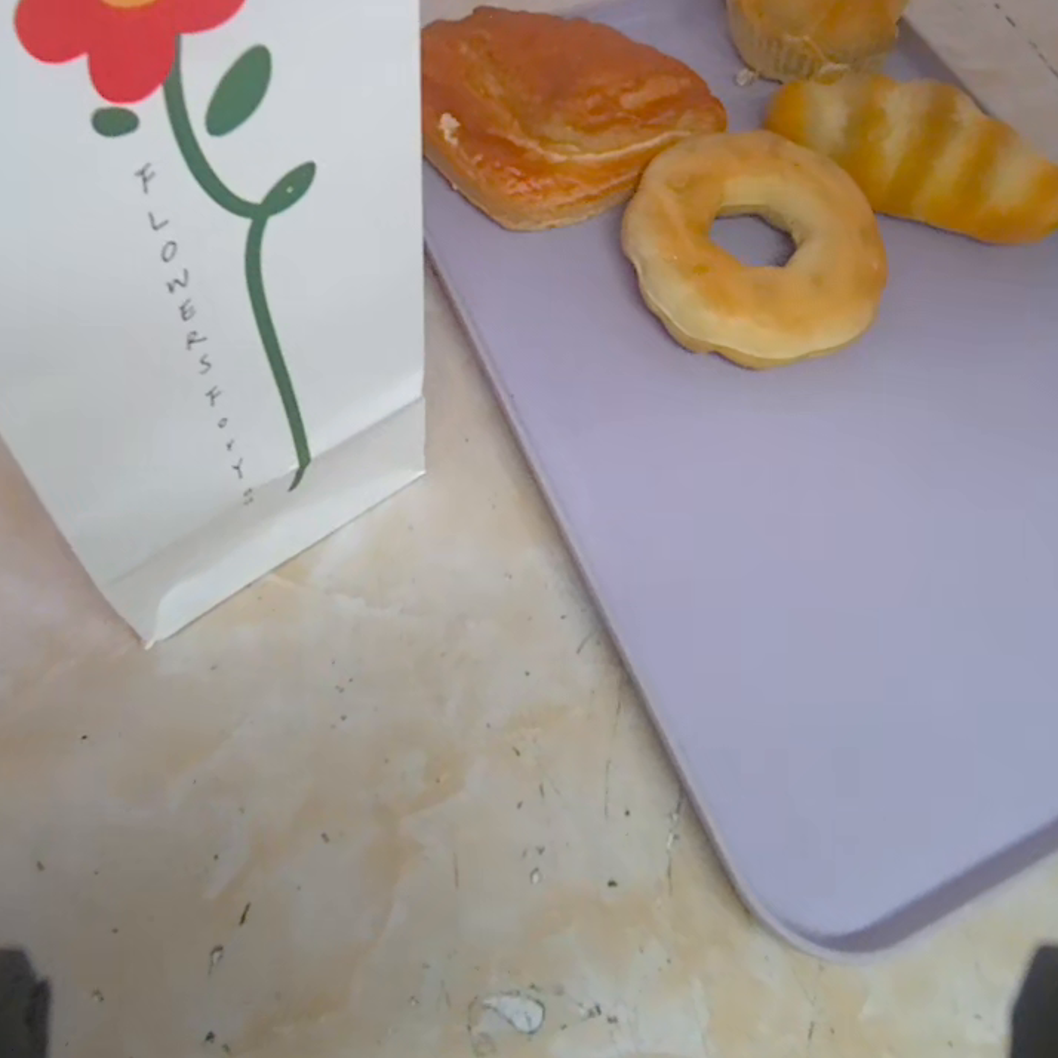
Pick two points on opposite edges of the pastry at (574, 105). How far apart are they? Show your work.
Physical size ≈ 8.0 cm
Endpoints: (574, 18), (574, 223)
Size in pixels = 223 - 18 = 205 px
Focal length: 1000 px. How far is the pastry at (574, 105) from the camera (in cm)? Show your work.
Depth = focal length × physical size / size in pixels = 1000 × 8.0 / 205 = 39.0 cm
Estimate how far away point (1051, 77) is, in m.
0.492
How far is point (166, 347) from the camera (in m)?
0.226
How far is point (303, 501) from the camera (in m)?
0.312
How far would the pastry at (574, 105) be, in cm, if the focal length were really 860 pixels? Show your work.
Depth = focal length × physical size / size in pixels = 860 × 8.0 / 205 = 33.6 cm
